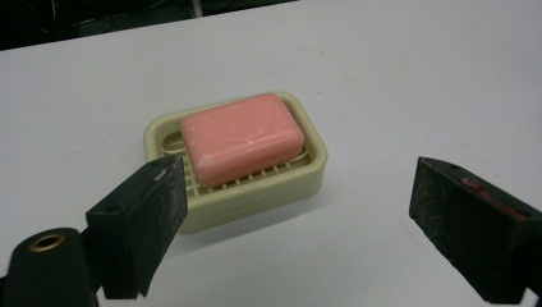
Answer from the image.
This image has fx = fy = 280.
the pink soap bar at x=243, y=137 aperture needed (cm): 5.2
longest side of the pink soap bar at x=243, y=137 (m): 0.074
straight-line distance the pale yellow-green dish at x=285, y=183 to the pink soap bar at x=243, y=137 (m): 0.041
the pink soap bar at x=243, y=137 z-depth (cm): 18.3
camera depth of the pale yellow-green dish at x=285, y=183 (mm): 184
